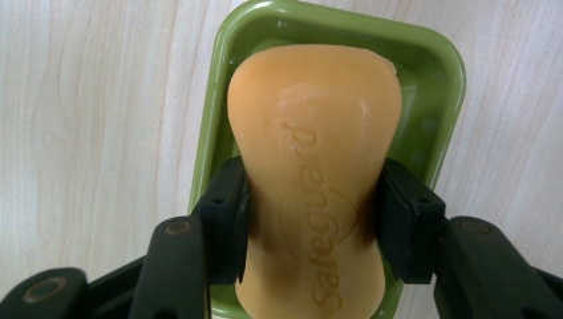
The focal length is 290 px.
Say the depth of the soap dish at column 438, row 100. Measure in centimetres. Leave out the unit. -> 10.6
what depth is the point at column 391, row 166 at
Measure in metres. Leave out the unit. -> 0.096
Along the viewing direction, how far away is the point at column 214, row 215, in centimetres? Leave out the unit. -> 7.1
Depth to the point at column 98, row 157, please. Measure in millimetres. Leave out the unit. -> 151
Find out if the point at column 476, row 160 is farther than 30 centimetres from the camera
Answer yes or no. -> no
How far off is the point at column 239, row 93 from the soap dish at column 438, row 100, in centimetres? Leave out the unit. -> 7.5
